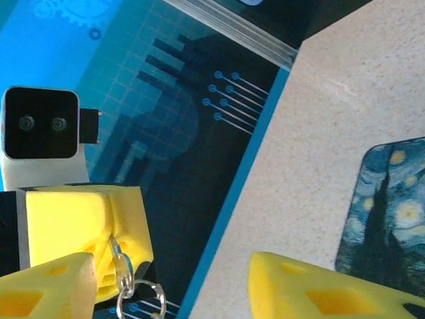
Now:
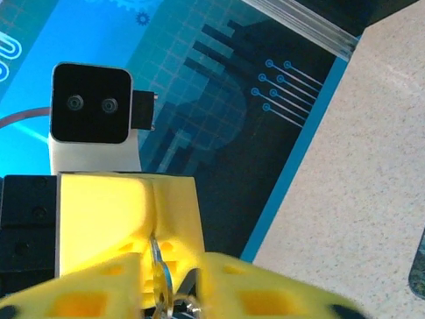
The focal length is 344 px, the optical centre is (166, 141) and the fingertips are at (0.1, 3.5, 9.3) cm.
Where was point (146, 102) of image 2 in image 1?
[92, 119]
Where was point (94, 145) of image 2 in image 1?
[45, 161]
